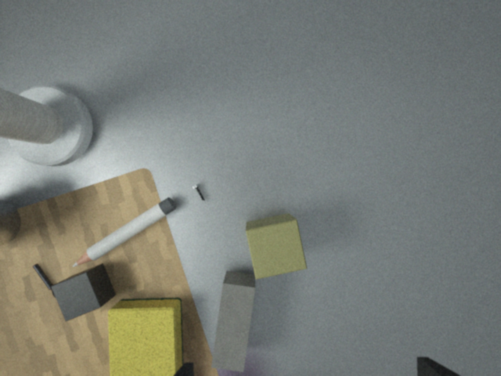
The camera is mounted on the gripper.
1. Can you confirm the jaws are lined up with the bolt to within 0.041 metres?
no
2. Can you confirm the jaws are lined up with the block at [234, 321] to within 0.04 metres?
no
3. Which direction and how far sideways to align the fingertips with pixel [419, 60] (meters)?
Something like 0.185 metres to the right.
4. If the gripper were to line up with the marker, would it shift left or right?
It's left for the marker.
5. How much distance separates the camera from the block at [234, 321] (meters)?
It's 0.341 metres away.
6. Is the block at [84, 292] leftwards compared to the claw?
yes
